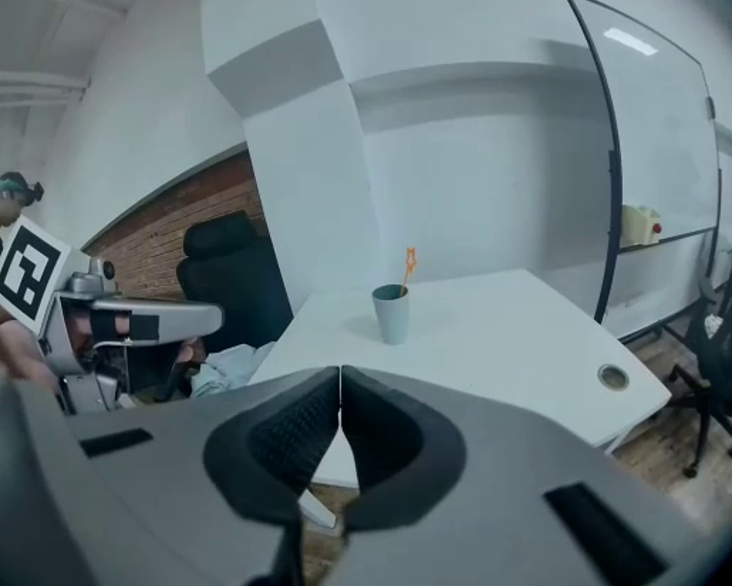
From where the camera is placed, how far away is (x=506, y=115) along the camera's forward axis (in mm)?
599

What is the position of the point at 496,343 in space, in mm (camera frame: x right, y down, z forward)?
(275, 110, 424)

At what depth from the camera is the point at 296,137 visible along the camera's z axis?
1.882 ft

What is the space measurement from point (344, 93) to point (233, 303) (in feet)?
3.028

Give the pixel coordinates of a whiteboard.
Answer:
(654, 145)

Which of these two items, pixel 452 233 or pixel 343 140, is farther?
pixel 452 233

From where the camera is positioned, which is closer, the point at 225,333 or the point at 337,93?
the point at 337,93

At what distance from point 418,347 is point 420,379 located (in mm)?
86

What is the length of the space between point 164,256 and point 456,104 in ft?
6.169

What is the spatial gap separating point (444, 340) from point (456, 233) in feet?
1.779

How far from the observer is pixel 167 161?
67.5 cm

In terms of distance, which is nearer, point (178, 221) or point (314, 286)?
point (314, 286)

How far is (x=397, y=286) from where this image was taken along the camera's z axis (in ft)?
1.593

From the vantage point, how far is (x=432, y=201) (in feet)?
2.594

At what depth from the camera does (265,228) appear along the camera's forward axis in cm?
92.8

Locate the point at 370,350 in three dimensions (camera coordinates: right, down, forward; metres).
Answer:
(0.010, 0.129, 0.480)

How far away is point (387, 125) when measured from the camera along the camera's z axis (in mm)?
677

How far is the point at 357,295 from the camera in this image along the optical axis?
742mm
